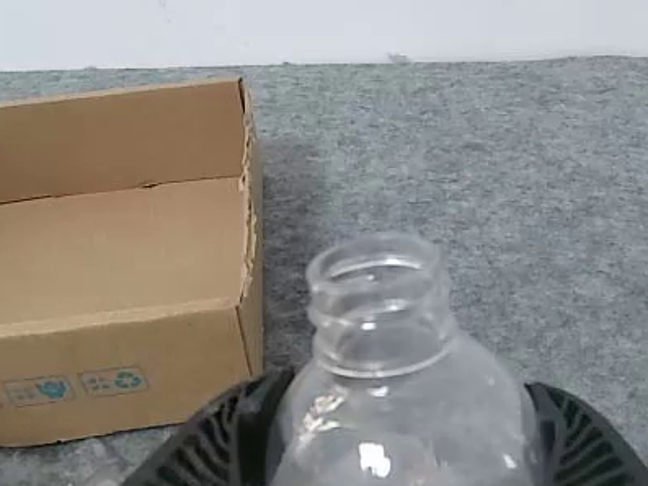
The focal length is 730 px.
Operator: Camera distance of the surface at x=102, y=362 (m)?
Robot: Around 0.239 m.
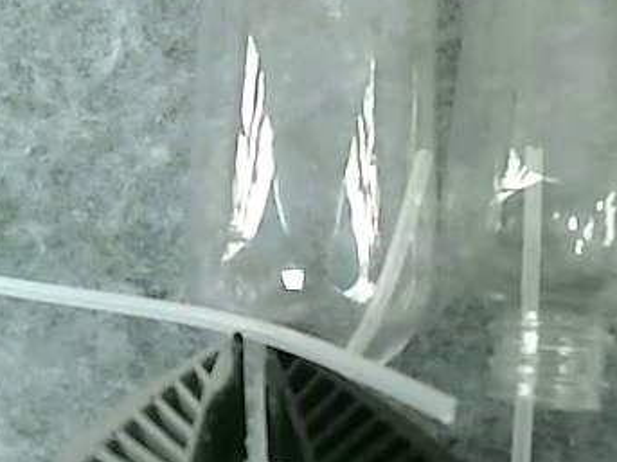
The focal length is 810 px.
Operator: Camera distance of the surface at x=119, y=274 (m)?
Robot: Around 0.182 m.
